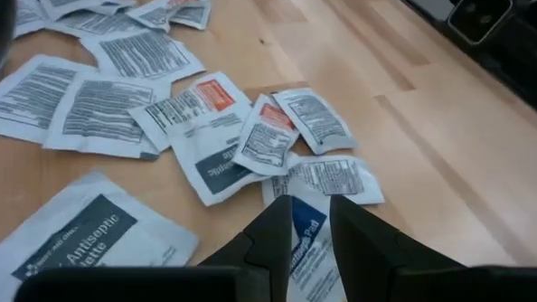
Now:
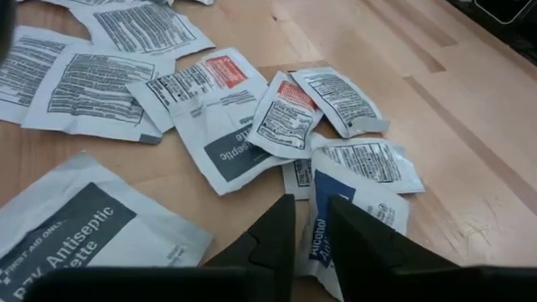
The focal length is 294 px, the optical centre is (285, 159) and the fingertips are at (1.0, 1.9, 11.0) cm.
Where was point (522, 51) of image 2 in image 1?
[491, 69]
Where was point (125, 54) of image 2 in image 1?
[127, 80]
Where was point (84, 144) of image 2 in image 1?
[93, 161]
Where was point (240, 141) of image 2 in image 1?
[226, 159]
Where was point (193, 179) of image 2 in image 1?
[185, 191]
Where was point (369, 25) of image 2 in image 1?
[347, 45]
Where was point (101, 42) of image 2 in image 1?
[106, 69]
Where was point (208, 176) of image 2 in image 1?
[197, 189]
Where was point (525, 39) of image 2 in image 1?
[494, 58]
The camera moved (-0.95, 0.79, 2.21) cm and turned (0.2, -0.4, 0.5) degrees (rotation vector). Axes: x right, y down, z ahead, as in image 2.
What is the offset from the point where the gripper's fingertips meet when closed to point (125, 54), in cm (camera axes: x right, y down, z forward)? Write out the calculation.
In image 1: (127, 80)
Lens distortion: small
Without the rotation = (127, 80) rotated by (-0.2, 0.4, -0.5) degrees = (129, 83)
Shift in y = 83 - 54 = 29 px
Pixels from centre = 83 - 159 = -76 px
Depth = (focal length · move down - pixels from centre · move ahead) / shift = (294 · 0.79 - (-76) · 2.21) / 29 = (232.26 - (-167.96)) / 29 = 400.22 / 29 = 13.8 cm
Right of the camera = (x - centre x) · depth / focal length = (125 - 285) · 13.8 / 294 = -7.5 cm
Down from the camera = (y - centre y) · depth / focal length = (54 - 159) · 13.8 / 294 = -4.9 cm
From the fingertips = (right, down, depth) - fingertips = (-7.5, -4.9, 13.8) - (1.0, 1.9, 11.0) = (-8.5, -6.8, 2.8) cm
Between the fingers? no
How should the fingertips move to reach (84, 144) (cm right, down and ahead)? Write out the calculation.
In image 1: (93, 161)
Lens distortion: small
Without the rotation = (93, 161) rotated by (-0.2, 0.4, -0.5) degrees = (96, 164)
Shift in y = 164 - 144 = 20 px
Pixels from centre = 164 - 159 = 5 px
Depth = (focal length · move down - pixels from centre · move ahead) / shift = (294 · 0.79 - 5 · 2.21) / 20 = (232.26 - 11.05) / 20 = 221.21 / 20 = 11.1 cm
Right of the camera = (x - centre x) · depth / focal length = (84 - 285) · 11.1 / 294 = -7.6 cm
Down from the camera = (y - centre y) · depth / focal length = (144 - 159) · 11.1 / 294 = -0.6 cm
From the fingertips = (right, down, depth) - fingertips = (-7.6, -0.6, 11.1) - (1.0, 1.9, 11.0) = (-8.6, -2.5, 0.1) cm
Between the fingers? no
